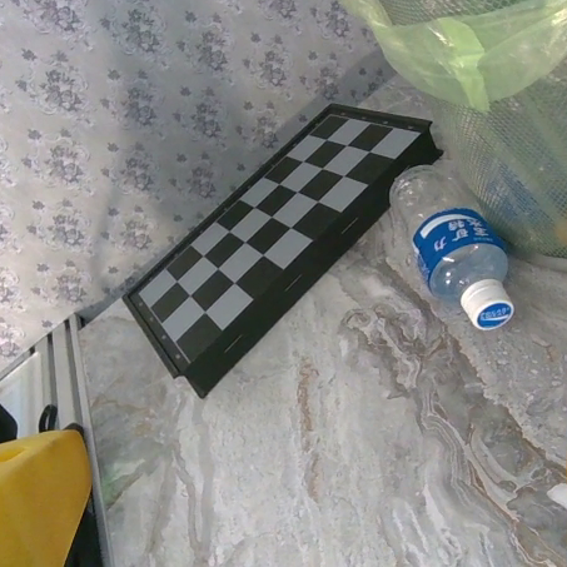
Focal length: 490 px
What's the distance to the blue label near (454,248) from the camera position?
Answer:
Somewhere near 35.0cm.
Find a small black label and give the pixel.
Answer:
This photo doesn't show any small black label.
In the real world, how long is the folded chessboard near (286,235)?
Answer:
I'd put the folded chessboard near (286,235) at 35.2cm.
